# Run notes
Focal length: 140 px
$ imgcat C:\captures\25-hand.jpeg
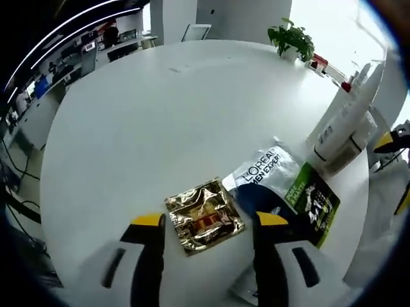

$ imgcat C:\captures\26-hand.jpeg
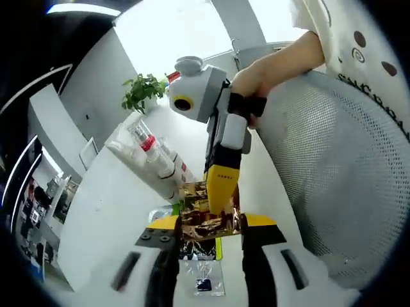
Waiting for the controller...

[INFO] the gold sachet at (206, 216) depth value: 12 centimeters.
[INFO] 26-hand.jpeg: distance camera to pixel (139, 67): 192 centimeters.
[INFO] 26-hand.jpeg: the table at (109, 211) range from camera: 32 centimeters.
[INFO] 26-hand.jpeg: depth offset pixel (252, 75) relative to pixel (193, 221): 3 centimeters.
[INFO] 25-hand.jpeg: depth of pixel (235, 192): 13 centimeters.
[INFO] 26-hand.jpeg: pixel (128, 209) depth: 30 centimeters.
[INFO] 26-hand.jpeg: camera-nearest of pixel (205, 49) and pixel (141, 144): Pixel (141, 144).
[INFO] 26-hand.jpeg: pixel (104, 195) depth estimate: 40 centimeters.
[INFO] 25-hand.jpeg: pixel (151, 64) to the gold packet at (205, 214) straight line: 49 centimeters.
